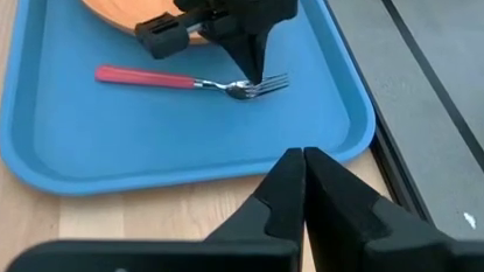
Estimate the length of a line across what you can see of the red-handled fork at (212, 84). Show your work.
Physical size ≈ 19.4 cm
Endpoints: (94, 78), (283, 88)
Size in the image = √((283 − 94)² + (88 − 78)²) = 189 px
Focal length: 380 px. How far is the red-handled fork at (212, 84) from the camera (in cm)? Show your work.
Distance = focal length × physical size ÷ size in the image = 380 × 19.4 ÷ 189 = 39.0 cm
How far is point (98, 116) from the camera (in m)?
0.349
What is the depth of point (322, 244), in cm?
8.3
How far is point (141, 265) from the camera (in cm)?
3.5
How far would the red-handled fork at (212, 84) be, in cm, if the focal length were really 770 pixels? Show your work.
Distance = focal length × physical size ÷ size in the image = 770 × 19.4 ÷ 189 = 79.0 cm
